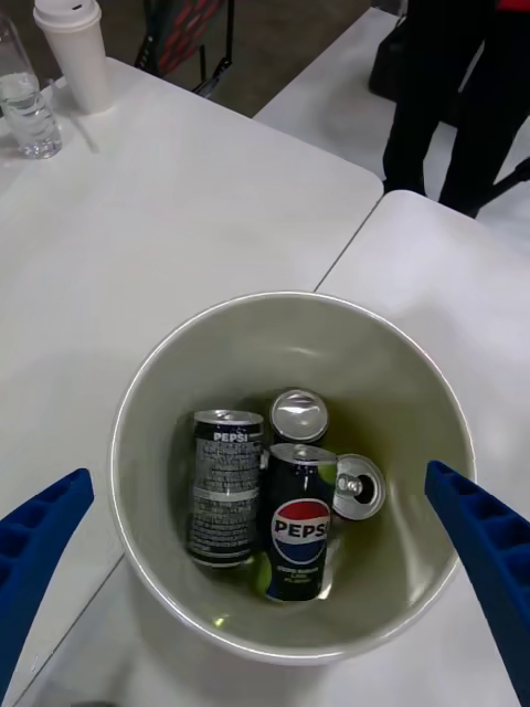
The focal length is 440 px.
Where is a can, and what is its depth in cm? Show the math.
Pixel: (299, 414)
Edge pixels: (269, 413), (327, 418)
Span in the image = √((327 − 269)² + (418 − 413)²) = 58 px
Real span ≈ 4.8 cm
Depth = focal length × real span / span in the image = 440 × 4.8 / 58 = 36.4 cm
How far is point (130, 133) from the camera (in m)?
0.699
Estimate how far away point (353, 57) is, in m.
2.216
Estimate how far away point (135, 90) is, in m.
0.751
